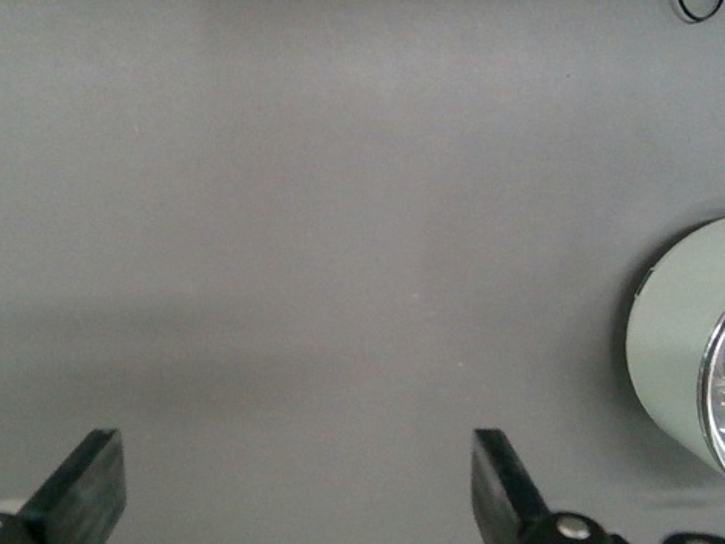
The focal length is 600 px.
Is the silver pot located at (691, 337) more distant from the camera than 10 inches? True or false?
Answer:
True.
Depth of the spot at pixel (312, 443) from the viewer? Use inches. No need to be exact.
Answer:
About 24 inches.
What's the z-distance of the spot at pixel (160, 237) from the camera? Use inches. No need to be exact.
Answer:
About 22 inches.
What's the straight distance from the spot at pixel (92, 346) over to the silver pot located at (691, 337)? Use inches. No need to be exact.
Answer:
About 21 inches.
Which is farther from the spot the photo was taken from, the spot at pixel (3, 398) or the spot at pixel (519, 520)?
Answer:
The spot at pixel (3, 398).
